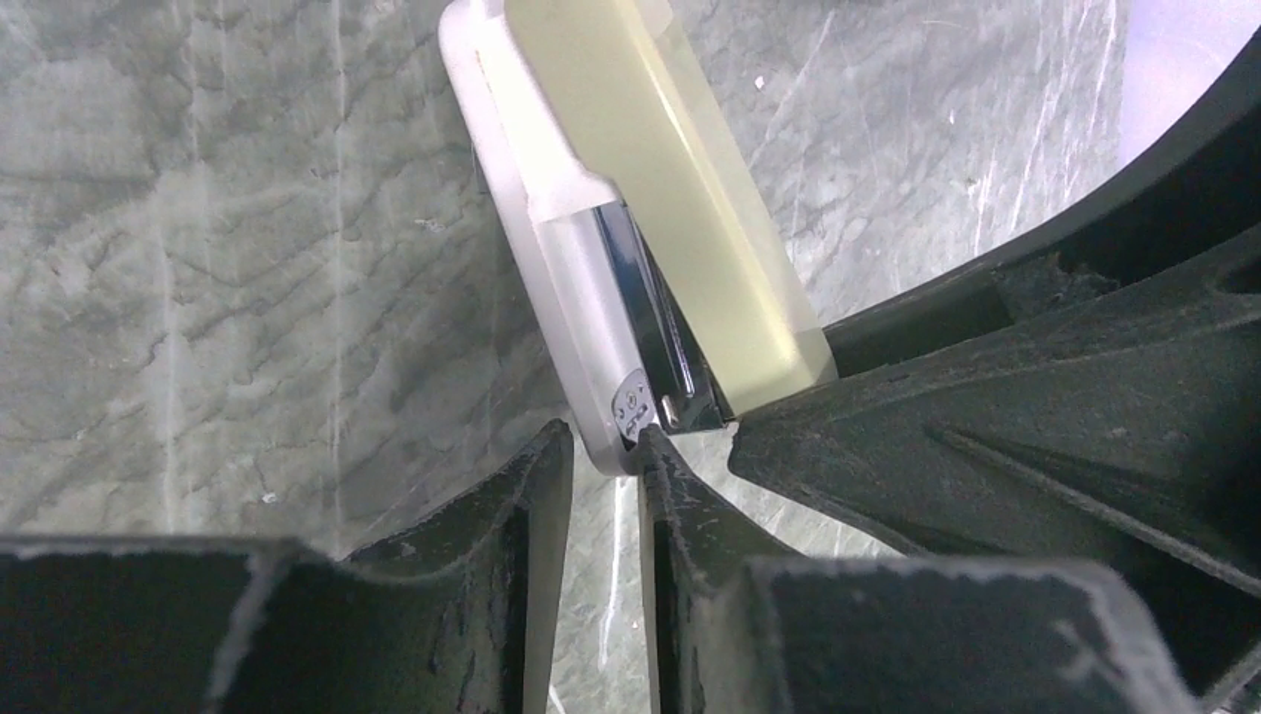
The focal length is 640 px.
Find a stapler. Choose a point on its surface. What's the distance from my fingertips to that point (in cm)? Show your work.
Where the fingertips would meet: pixel (602, 436), depth ≈ 14.9 cm
Stapler: pixel (601, 223), depth ≈ 13.0 cm
Ahead = object depth − fingertip depth = 13.0 − 14.9 = -1.9 cm
Right of the fingertips ≈ 0.1 cm
Down from the fingertips ≈ -4.5 cm
Distance = √(ahead² + right² + down²) = √((-1.9)² + 0.1² + (-4.5)²) = 4.9 cm
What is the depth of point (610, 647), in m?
0.196
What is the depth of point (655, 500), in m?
0.097
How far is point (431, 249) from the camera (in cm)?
13.9
